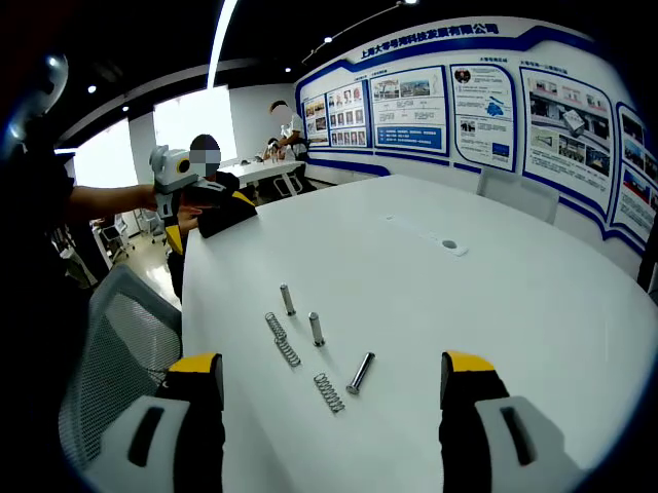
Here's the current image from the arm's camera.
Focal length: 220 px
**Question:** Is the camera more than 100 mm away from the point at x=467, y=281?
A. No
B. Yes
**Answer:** B

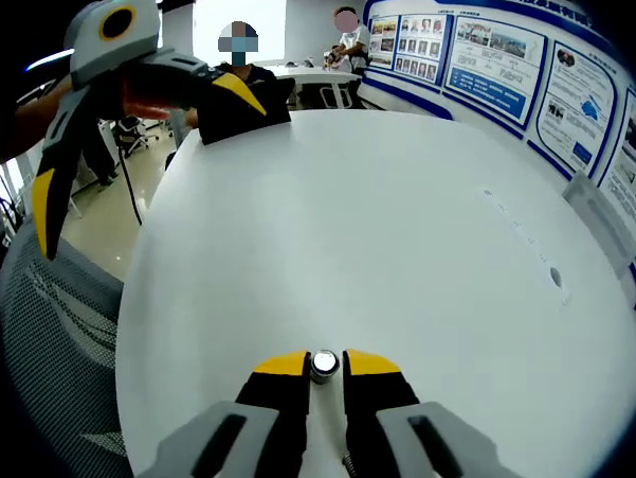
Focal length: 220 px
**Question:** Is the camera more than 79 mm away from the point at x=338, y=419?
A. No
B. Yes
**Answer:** B

